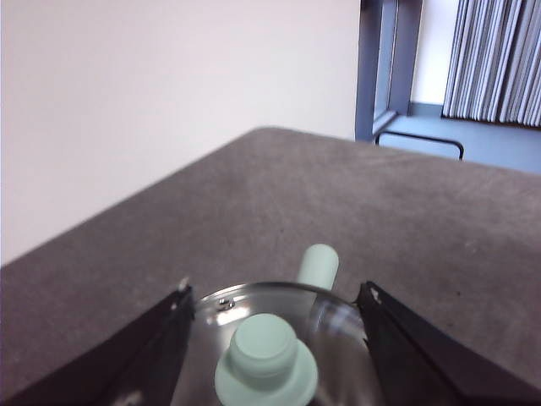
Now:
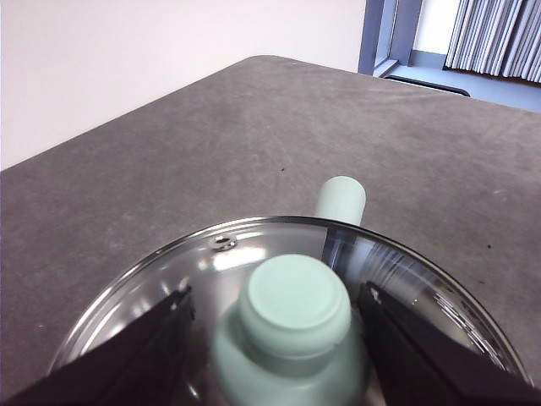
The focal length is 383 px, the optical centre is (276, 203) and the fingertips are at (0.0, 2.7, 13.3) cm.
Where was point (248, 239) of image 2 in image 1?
[242, 301]
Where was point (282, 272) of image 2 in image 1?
[256, 325]
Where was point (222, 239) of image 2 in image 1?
[224, 302]
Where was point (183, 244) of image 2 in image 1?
[196, 305]
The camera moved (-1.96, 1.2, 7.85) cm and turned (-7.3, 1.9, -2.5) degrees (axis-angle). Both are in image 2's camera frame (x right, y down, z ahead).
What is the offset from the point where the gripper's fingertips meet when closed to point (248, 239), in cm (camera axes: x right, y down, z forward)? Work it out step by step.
Match in image 1: (242, 301)
Lens distortion: small
Corrected for the turn = (242, 301) rotated by (7.3, -1.9, 2.5) degrees = (227, 249)
Disparity in x = 227 − 248 = -21 px
Pixels from centre = 227 − 276 = -49 px
Depth = (focal length × move right − pixels from centre × move ahead) / disparity = (383 × (-1.96) − (-49) × 7.85) / (-21) = (-750.68 − (-384.65)) / (-21) = -366.03 / (-21) = 17.4 cm
Right of the camera = (x − centre x) × depth / focal length = (248 − 276) × 17.4 / 383 = -1.3 cm
Down from the camera = (y − centre y) × depth / focal length = (239 − 203) × 17.4 / 383 = 1.6 cm
Offset = (right, down, depth) − fingertips = (-1.3, 1.6, 17.4) − (0.0, 2.7, 13.3) = (-1.3, -1.1, 4.1) cm
If I closed now, would that point be between the fingertips? no
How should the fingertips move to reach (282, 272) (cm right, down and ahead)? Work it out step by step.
Match in image 1: (256, 325)
Lens distortion: small
Corrected for the turn = (256, 325) rotated by (7.3, -1.9, 2.5) degrees = (240, 272)
Disparity in x = 240 − 282 = -42 px
Pixels from centre = 240 − 276 = -36 px
Depth = (focal length × move right − pixels from centre × move ahead) / disparity = (383 × (-1.96) − (-36) × 7.85) / (-42) = (-750.68 − (-282.6)) / (-42) = -468.08 / (-42) = 11.1 cm
Right of the camera = (x − centre x) × depth / focal length = (282 − 276) × 11.1 / 383 = 0.2 cm
Down from the camera = (y − centre y) × depth / focal length = (272 − 203) × 11.1 / 383 = 2.0 cm
Offset = (right, down, depth) − fingertips = (0.2, 2.0, 11.1) − (0.0, 2.7, 13.3) = (0.2, -0.7, -2.2) cm
If I closed now, would that point be between the fingertips? maybe
